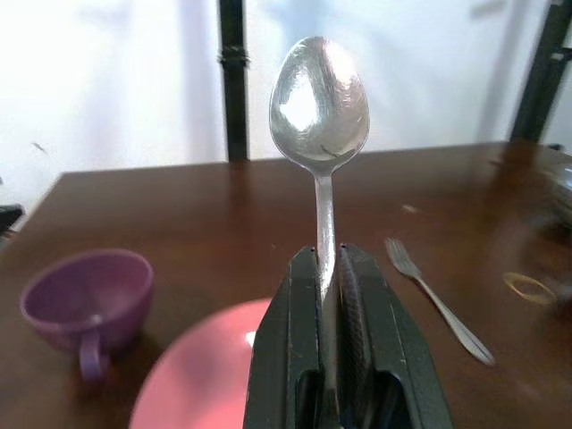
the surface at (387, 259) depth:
420mm
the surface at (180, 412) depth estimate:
242mm
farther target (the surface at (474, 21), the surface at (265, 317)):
the surface at (474, 21)
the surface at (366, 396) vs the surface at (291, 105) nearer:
the surface at (366, 396)
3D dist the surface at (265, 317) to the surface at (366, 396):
25mm
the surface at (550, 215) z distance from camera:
510mm
